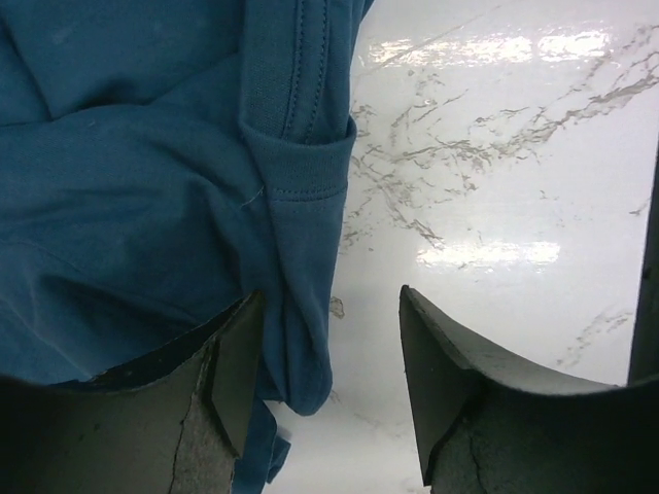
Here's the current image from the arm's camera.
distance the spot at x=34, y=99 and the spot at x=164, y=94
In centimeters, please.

roughly 4.9 cm

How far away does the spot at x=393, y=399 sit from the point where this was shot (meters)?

roughly 0.201 m

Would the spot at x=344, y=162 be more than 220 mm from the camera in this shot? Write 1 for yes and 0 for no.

0

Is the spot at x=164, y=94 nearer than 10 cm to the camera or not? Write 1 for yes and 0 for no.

0

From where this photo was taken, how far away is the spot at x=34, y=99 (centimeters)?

roughly 15.0 cm

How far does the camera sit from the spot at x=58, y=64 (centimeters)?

roughly 14.6 cm

